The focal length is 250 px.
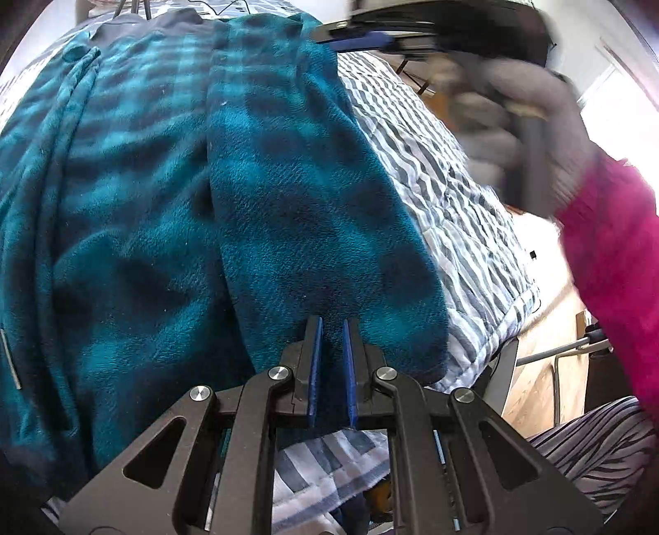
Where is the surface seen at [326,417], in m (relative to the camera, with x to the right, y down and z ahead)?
(-0.001, 0.078, 0.117)

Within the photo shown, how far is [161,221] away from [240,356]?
0.082 m

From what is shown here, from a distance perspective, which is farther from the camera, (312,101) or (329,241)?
(312,101)

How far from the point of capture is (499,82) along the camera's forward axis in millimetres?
113

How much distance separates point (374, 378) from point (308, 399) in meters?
0.023

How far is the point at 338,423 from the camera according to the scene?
119 mm

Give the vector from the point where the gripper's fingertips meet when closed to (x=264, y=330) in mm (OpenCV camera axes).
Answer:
(-30, -5, -17)

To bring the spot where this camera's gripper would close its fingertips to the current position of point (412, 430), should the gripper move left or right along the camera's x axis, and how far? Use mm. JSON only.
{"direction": "right", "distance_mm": 23}

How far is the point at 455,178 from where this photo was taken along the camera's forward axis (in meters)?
0.332

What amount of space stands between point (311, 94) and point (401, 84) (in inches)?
14.95

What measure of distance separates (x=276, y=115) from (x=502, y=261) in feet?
1.089

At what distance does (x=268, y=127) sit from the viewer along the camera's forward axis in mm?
171

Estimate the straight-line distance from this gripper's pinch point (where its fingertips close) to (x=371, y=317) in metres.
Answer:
0.027

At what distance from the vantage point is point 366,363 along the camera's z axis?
0.293 ft

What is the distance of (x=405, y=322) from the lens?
0.147 metres

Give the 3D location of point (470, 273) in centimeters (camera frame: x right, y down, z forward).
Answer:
(15.9, 0.8, 25.8)

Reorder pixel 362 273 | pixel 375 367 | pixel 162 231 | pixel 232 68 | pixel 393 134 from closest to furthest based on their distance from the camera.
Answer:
pixel 375 367, pixel 162 231, pixel 362 273, pixel 232 68, pixel 393 134

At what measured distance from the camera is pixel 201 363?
0.341ft

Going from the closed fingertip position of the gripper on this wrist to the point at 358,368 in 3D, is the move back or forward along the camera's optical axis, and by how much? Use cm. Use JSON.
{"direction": "back", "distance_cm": 4.4}

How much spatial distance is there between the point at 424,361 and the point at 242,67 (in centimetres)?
31.5

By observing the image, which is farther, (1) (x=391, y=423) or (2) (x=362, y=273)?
(2) (x=362, y=273)

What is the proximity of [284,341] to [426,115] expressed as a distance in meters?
0.492

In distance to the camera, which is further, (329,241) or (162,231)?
(329,241)

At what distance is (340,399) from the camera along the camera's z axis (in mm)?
119

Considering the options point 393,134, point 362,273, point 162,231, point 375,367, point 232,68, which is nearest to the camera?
point 375,367

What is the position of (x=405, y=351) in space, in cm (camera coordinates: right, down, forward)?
(4.5, 4.9, 14.0)

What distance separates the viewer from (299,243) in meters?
0.140
